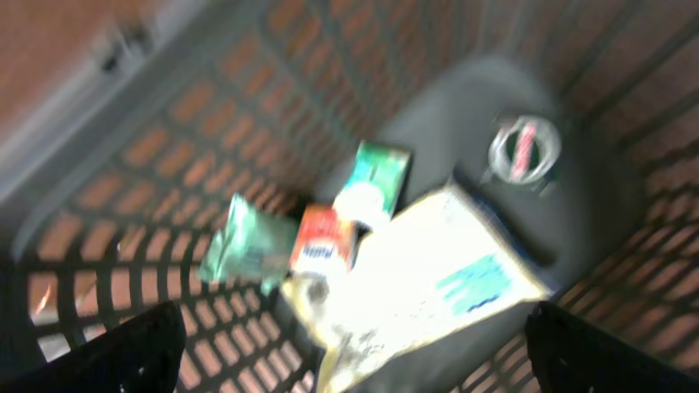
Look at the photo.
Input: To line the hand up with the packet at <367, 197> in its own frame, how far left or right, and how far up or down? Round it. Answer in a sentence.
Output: The alignment correction needed for the packet at <367, 197> in the tool frame is 2 cm right and 8 cm down.
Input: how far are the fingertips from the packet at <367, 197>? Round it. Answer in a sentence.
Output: The packet at <367, 197> is located 25 cm from the end effector's fingertips.
